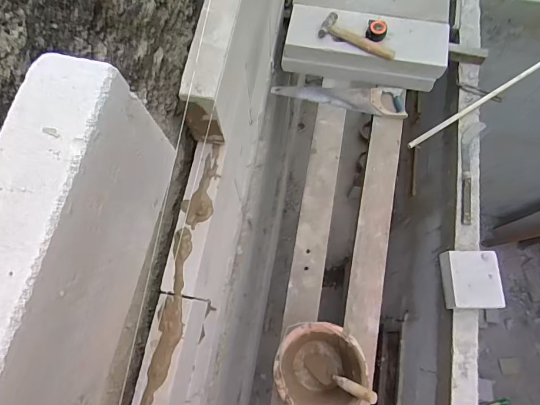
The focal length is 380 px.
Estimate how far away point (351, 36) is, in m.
1.40
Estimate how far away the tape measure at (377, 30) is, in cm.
141.4
